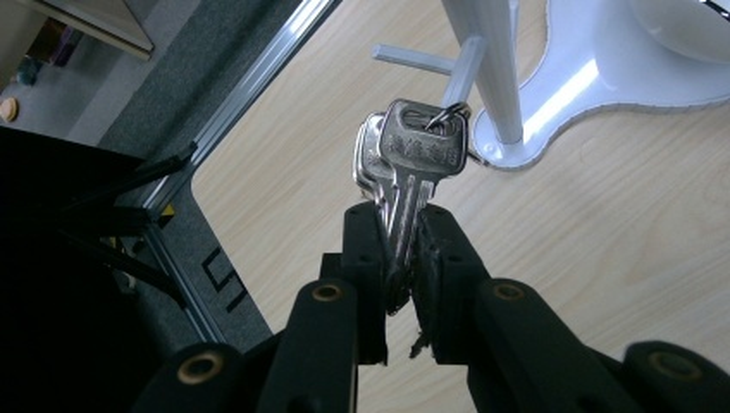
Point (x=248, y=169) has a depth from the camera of 41.2 centimeters.
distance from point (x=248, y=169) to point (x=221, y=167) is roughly 4.0 centimeters
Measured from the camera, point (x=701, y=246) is 25.3 centimeters away.
